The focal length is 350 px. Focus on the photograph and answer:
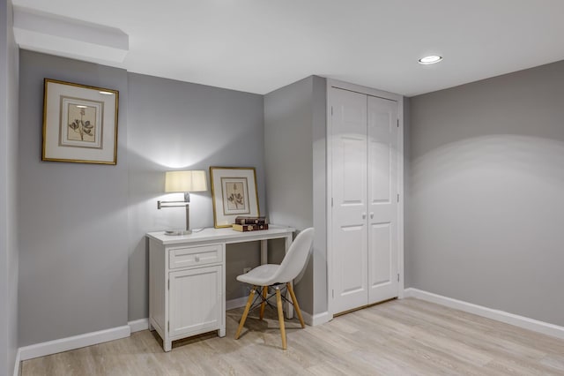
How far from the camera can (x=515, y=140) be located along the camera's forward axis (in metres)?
3.23

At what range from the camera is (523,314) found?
3.18m

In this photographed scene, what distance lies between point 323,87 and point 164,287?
2270mm

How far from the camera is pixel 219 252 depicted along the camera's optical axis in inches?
118

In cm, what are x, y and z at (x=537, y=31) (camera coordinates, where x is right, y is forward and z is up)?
(172, 237, 106)

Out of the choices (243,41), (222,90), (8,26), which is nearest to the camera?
(8,26)

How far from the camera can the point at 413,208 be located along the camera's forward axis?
4105 millimetres

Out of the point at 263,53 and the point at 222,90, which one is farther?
the point at 222,90

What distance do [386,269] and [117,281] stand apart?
8.90 feet

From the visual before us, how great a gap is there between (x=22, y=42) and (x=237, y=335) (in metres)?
2.70

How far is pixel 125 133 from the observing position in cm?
311

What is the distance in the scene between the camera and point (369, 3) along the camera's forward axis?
2.01 metres

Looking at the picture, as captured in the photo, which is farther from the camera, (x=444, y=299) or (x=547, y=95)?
(x=444, y=299)

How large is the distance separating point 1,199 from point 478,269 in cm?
389

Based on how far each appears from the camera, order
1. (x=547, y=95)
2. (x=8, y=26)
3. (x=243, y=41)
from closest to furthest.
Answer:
1. (x=8, y=26)
2. (x=243, y=41)
3. (x=547, y=95)

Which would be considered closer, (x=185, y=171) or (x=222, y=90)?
(x=185, y=171)

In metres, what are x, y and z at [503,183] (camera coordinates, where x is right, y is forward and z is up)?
(2.09, 3.31, 0.05)

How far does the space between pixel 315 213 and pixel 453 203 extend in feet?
5.13

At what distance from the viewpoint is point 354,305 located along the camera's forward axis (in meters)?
3.59

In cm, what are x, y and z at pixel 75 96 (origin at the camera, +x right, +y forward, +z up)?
(-167, 282, 74)

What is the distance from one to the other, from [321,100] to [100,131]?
1.97 metres

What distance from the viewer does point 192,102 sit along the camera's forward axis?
351cm

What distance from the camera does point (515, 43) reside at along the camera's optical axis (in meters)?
2.57
